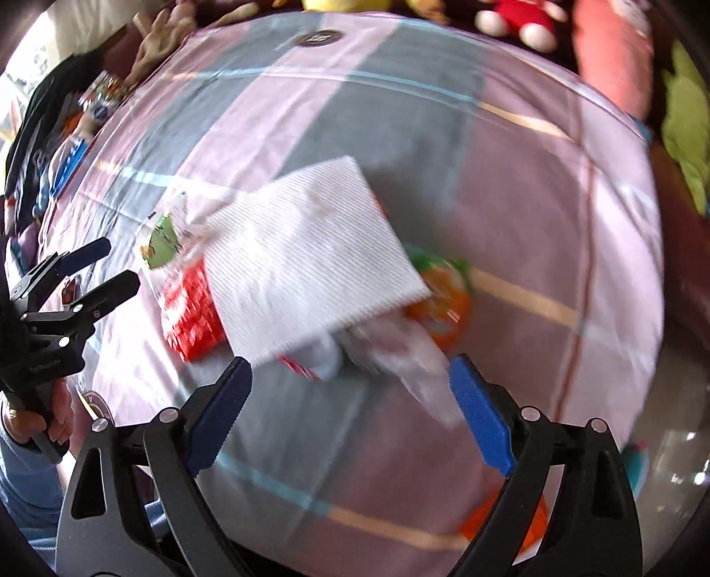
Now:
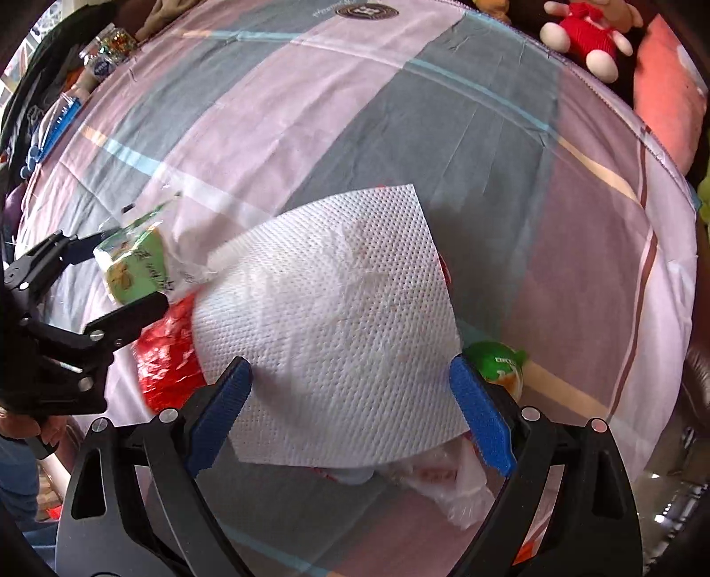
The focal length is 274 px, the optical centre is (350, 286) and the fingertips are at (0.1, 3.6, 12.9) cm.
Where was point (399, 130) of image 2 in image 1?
[345, 124]
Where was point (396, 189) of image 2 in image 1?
[339, 160]
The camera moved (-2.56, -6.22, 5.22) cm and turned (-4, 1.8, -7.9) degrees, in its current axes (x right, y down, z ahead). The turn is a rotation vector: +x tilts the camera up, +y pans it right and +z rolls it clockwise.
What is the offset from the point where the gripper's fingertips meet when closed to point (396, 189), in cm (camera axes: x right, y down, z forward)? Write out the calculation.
In image 1: (339, 160)
Lens distortion: too large to triangulate
Estimated depth ≈ 14.8 cm
Right of the camera ≈ 2.6 cm
Down from the camera ≈ -5.5 cm
Offset = (right, down, depth) − fingertips = (2.6, -5.5, 14.8) − (0.1, 3.6, 12.9) = (2.5, -9.1, 1.9) cm
Between the fingers? no
